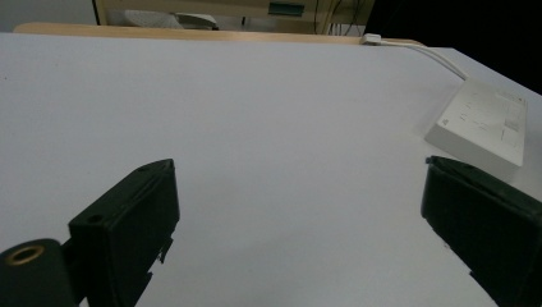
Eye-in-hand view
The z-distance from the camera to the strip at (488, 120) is thirty-three centimetres.
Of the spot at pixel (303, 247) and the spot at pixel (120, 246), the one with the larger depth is the spot at pixel (303, 247).
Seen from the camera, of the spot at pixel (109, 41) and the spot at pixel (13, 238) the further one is the spot at pixel (109, 41).
